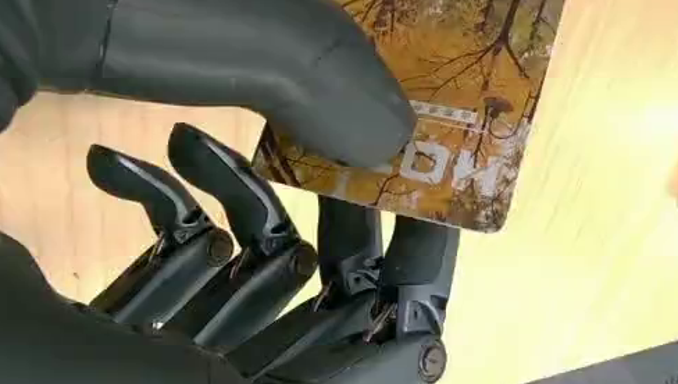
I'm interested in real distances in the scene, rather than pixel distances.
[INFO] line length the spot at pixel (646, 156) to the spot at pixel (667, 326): 210mm
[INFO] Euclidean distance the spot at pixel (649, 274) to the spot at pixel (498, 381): 125mm
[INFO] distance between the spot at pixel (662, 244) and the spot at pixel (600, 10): 202mm
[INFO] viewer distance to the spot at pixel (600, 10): 223mm
